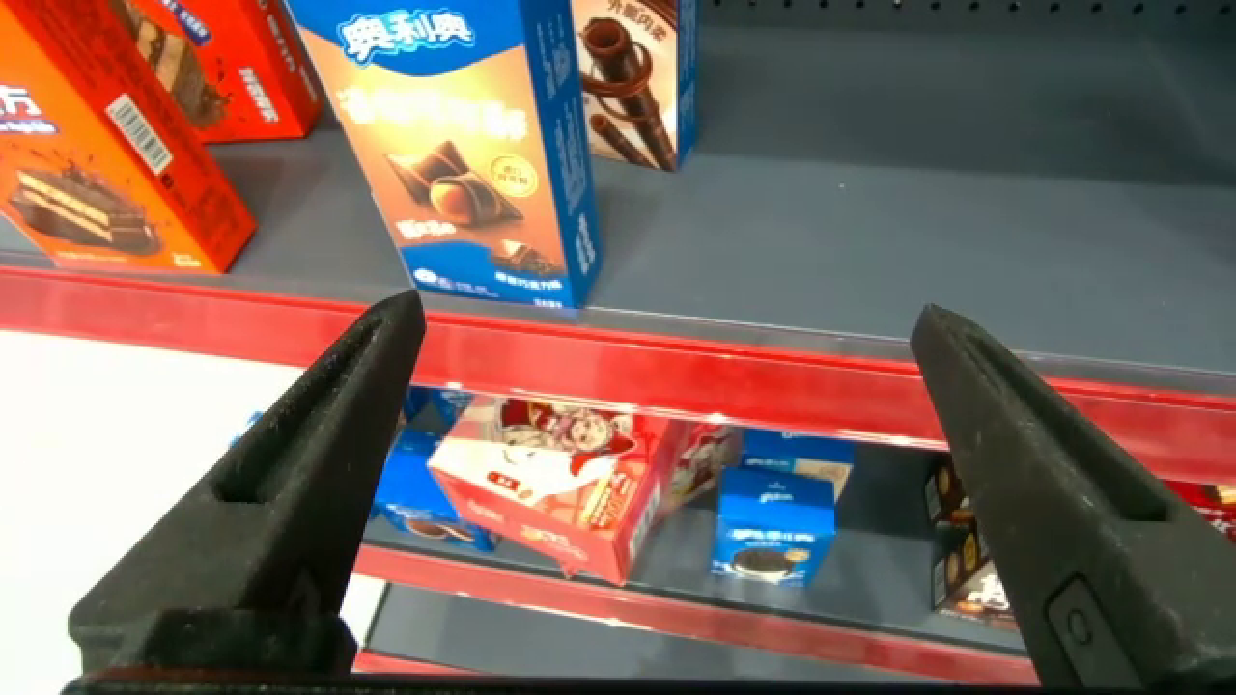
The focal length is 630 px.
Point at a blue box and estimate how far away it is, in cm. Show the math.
Pixel: (779, 512)
Opposite edges: (719, 520), (832, 536)
Size in pixels = √((832 − 719)² + (536 − 520)²) = 114 px
Actual size ≈ 9.1 cm
Depth = focal length × actual size ÷ size in pixels = 630 × 9.1 ÷ 114 = 50.3 cm
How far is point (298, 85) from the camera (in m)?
0.382
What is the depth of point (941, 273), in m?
0.293
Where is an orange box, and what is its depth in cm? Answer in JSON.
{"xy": [118, 195], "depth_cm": 28.2}
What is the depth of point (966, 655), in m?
0.557
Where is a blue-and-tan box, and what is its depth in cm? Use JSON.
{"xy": [449, 74], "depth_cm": 20.4}
